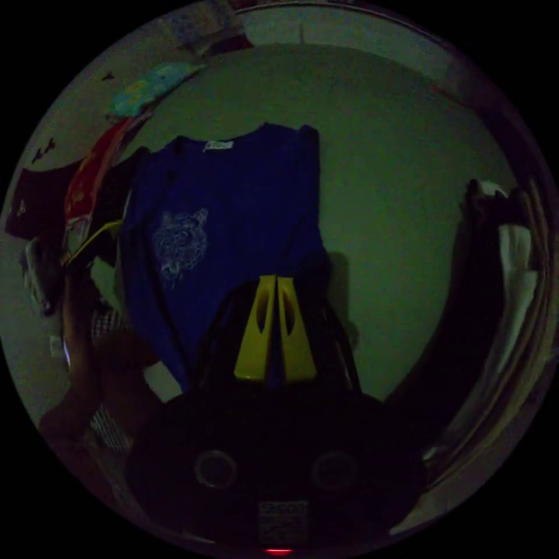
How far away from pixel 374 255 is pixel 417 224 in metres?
0.10

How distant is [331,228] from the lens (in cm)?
20.6

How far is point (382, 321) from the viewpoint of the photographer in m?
0.19

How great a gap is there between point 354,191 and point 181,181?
312mm

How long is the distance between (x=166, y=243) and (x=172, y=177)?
148 millimetres

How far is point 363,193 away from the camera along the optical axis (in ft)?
0.66

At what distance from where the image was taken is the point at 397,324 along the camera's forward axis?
7.33 inches

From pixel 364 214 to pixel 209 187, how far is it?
25.1 centimetres

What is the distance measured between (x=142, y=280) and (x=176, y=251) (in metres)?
0.11

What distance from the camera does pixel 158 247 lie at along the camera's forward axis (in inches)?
9.84

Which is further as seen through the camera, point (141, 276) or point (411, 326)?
point (141, 276)

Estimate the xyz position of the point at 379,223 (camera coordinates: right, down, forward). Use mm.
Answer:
(138, -86, 195)

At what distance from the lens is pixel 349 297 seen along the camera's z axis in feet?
0.66

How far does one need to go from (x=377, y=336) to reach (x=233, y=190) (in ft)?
0.99

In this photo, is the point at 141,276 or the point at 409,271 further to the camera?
the point at 141,276

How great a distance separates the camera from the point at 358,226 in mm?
199

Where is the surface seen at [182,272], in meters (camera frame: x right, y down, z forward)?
(-0.164, -0.021, 0.245)

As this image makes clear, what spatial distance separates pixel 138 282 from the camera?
26.0 cm

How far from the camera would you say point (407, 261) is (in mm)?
186

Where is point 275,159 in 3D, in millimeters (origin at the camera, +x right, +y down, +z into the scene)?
(-8, -200, 216)
